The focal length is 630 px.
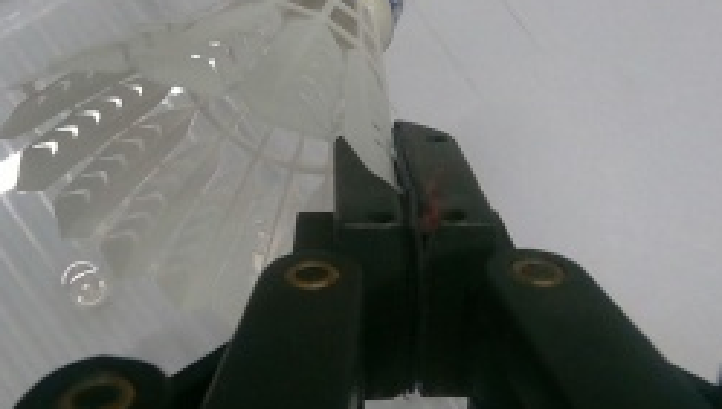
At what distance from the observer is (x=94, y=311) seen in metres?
0.21

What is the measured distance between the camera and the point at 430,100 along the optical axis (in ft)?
0.77

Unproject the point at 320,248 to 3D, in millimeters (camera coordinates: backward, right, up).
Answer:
(-93, -6, -6)

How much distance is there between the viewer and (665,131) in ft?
0.81

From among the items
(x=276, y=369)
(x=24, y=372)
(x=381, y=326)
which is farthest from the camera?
(x=24, y=372)

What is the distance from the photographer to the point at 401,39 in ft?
0.78

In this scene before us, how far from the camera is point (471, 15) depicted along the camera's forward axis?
0.795 feet

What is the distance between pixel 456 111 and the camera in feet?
0.77

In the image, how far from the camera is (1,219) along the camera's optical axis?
0.21 m

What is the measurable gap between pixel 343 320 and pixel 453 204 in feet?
0.10

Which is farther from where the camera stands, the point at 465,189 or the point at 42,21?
the point at 42,21

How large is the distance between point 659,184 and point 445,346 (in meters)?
0.19

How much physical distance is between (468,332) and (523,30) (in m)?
0.18

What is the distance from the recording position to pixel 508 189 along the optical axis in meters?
0.23

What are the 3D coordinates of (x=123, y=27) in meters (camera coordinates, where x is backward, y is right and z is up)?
(-0.221, -0.083, 0.062)

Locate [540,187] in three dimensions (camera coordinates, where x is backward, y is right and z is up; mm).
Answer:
(-237, 67, 6)

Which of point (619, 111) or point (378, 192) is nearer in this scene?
point (378, 192)

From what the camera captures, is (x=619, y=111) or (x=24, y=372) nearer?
(x=24, y=372)

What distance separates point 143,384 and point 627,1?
0.822 ft

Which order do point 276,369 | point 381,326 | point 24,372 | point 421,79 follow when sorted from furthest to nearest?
point 421,79 > point 24,372 > point 381,326 > point 276,369

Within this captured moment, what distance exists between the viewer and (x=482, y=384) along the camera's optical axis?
8.4 centimetres

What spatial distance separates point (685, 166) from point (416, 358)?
0.655 feet

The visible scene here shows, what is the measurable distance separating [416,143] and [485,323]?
0.05m
